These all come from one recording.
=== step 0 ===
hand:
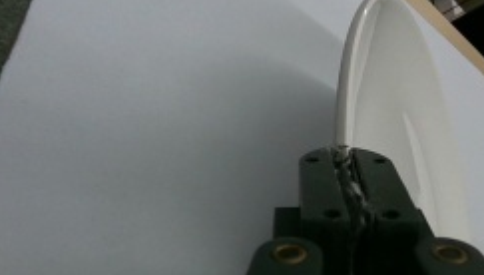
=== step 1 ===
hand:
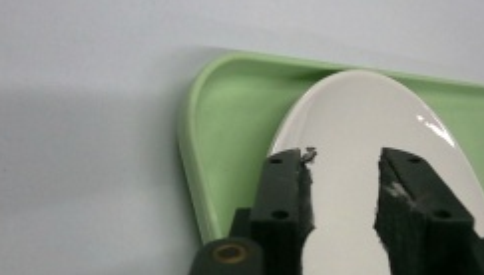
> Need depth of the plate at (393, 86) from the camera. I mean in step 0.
24.9cm
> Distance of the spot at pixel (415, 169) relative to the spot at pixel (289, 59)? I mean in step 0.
10.4cm
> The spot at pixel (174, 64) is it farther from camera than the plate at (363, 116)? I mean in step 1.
no
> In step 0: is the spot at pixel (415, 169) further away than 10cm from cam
yes
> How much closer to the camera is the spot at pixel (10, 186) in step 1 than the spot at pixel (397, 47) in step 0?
12.2cm
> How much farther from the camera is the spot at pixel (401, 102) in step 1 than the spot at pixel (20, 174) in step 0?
11.2cm
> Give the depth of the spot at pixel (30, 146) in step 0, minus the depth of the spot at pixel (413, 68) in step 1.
-16.8cm
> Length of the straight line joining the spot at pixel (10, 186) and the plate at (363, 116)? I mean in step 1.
16.6cm
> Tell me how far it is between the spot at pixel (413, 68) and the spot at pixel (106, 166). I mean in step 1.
24.0cm
